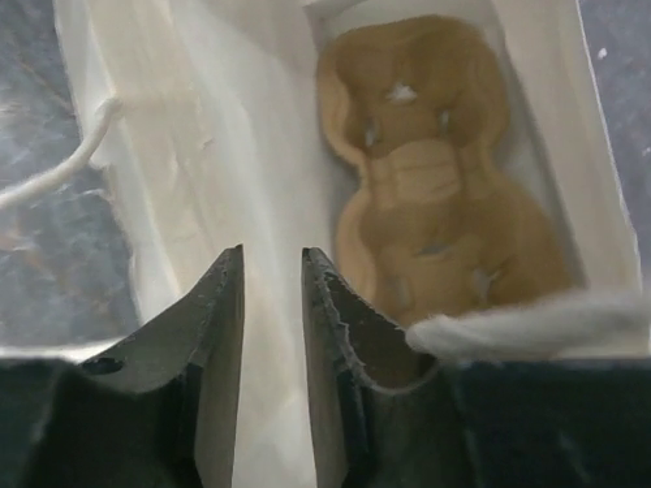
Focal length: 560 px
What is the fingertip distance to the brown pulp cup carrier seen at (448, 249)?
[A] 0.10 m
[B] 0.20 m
[B] 0.20 m
